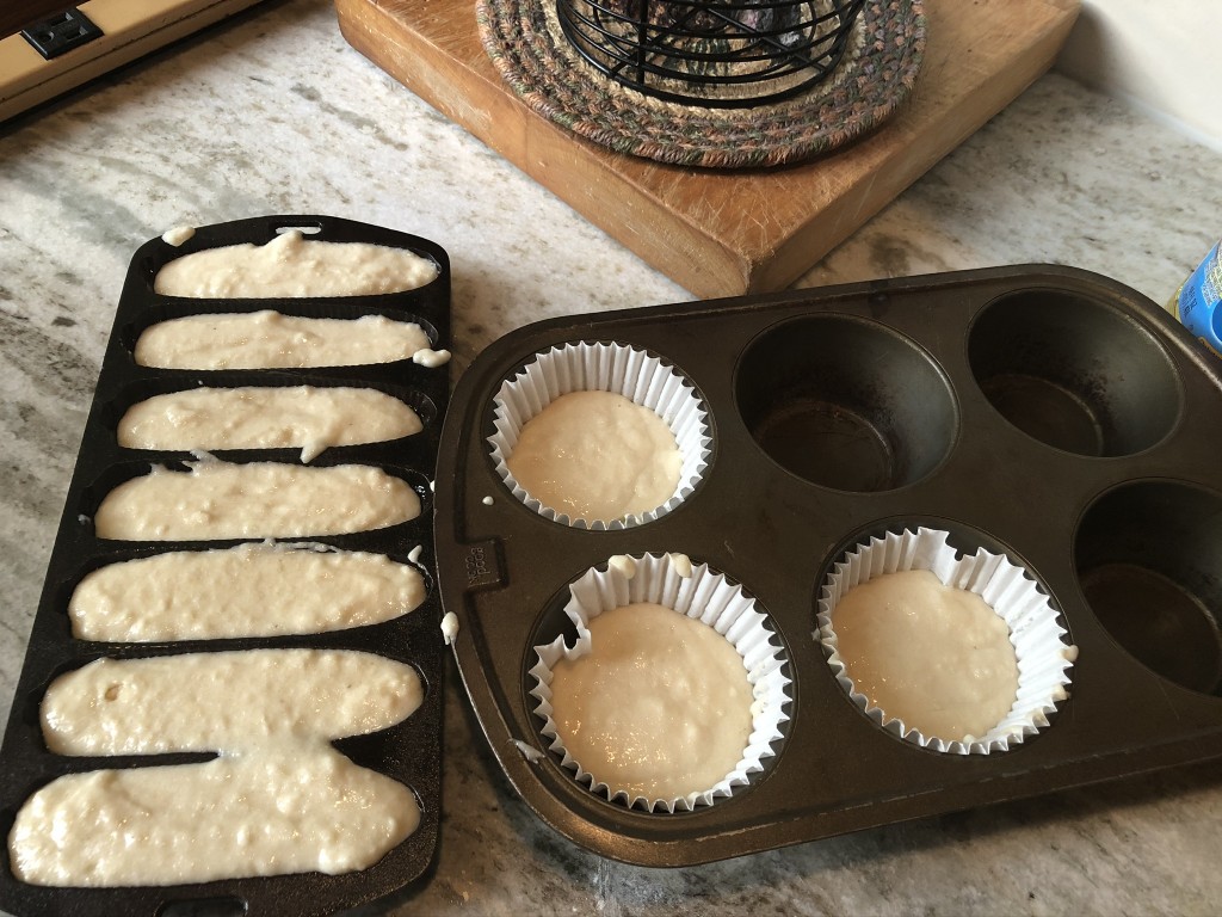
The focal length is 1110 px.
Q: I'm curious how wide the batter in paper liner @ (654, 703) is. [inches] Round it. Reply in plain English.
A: Measured across, the batter in paper liner @ (654, 703) comes to 2 inches.
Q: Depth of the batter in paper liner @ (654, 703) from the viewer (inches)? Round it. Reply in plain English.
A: Looking through the camera, the batter in paper liner @ (654, 703) is about 12 inches away.
